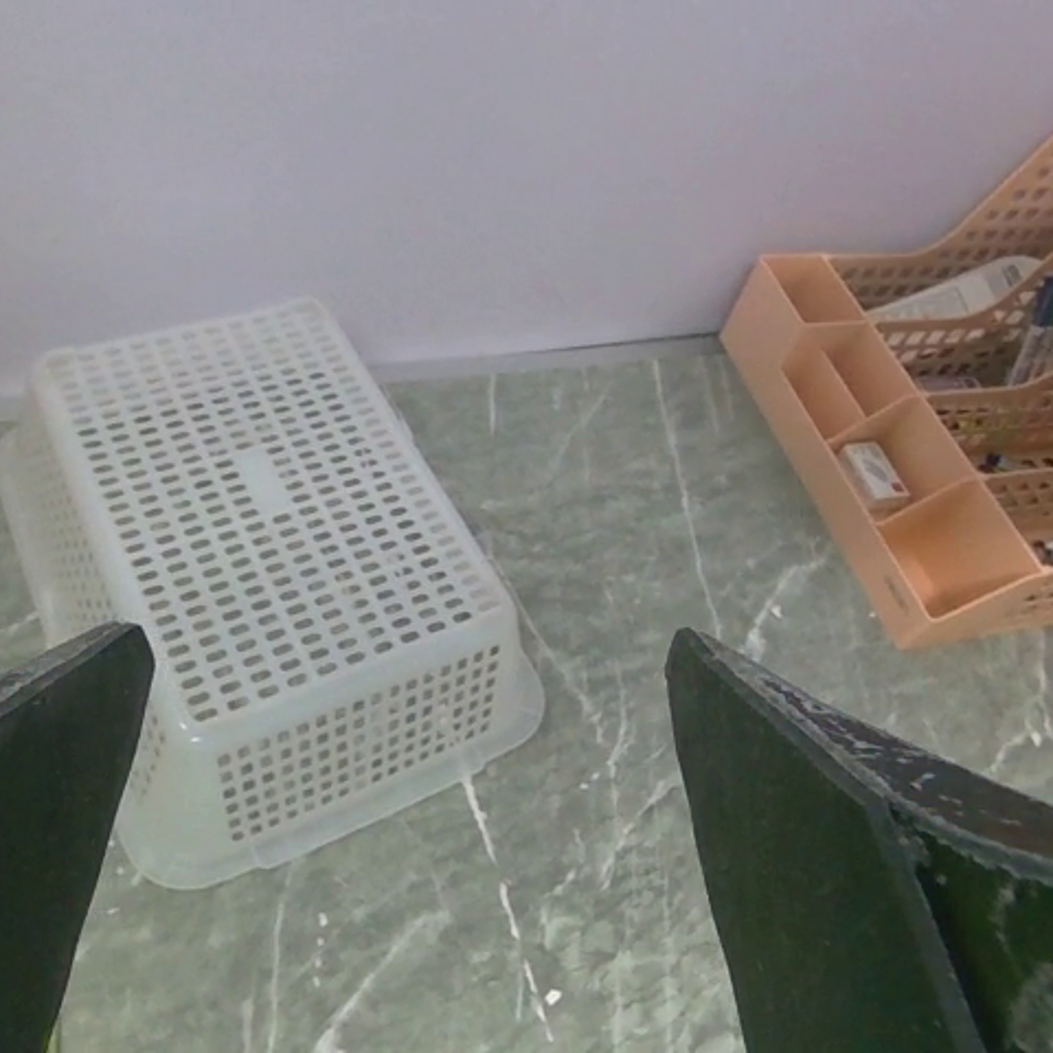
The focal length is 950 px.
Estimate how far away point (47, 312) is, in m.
0.632
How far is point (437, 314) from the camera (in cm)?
73.7
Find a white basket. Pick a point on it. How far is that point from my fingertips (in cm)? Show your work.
Where the fingertips would meet: at (404, 643), depth ≈ 14.9 cm
White basket: at (235, 516), depth ≈ 52.5 cm
Forward = object depth - fingertip depth = 52.5 - 14.9 = 37.6 cm
Right of the fingertips ≈ -10.8 cm
Down from the fingertips ≈ -2.6 cm
Total distance = √(forward² + right² + down²) = √(37.6² + (-10.8)² + (-2.6)²) = 39.2 cm
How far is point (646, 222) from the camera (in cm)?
72.2
